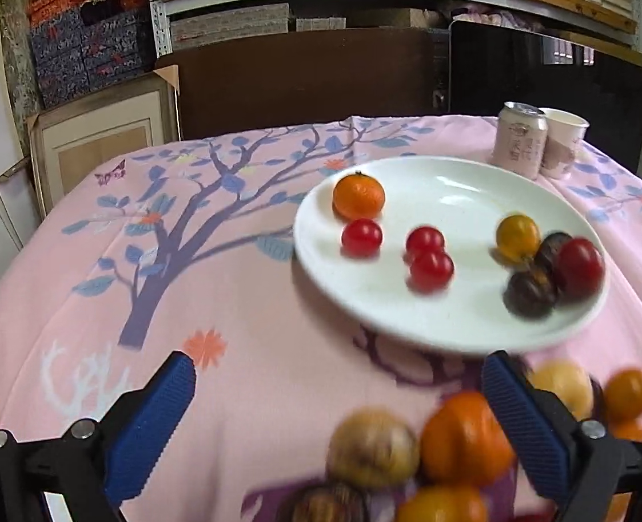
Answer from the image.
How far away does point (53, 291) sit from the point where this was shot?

26.3 centimeters

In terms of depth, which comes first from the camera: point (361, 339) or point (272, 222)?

point (361, 339)

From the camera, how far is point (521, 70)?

88.8 centimeters

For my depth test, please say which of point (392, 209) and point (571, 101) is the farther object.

point (571, 101)

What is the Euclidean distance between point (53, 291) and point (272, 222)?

23.0 centimeters

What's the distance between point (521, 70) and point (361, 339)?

113.3 centimeters

